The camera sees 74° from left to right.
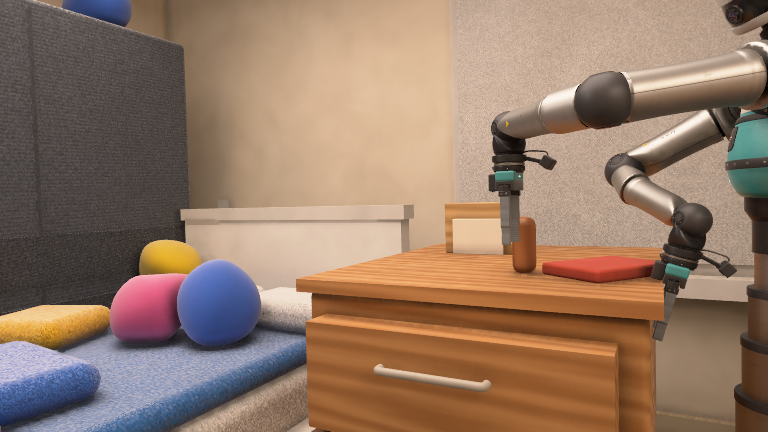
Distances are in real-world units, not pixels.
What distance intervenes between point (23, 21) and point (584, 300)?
8.021 feet

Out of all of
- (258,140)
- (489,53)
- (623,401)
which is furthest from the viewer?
(258,140)

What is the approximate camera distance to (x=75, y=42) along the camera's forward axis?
2.329 metres

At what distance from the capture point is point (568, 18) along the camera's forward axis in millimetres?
2261

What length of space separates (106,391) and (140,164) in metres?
1.550

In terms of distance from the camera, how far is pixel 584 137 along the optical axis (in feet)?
7.386

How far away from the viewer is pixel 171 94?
2785 millimetres

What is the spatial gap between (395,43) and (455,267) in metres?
1.804

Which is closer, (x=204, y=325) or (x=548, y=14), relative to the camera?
(x=204, y=325)

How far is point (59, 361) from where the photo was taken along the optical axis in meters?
1.293

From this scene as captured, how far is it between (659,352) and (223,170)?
8.894 ft

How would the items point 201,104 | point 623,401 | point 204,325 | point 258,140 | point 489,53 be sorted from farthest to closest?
point 201,104 > point 258,140 > point 489,53 > point 204,325 > point 623,401

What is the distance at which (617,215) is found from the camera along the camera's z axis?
2.202 metres

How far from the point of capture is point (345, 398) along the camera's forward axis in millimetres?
1059

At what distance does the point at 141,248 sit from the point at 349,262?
3.732ft

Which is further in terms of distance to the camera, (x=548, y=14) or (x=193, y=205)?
(x=193, y=205)

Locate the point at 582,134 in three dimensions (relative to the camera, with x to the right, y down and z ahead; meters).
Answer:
(0.879, -0.361, 2.255)

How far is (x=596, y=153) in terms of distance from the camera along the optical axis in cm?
223.1

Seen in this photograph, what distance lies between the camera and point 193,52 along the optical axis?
3480 mm

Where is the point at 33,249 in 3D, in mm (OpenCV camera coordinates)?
(-1489, 142, 2161)

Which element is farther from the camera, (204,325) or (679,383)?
(679,383)

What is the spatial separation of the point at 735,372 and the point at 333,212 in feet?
5.921

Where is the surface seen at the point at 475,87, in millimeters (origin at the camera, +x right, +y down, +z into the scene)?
(445, -625, 2477)
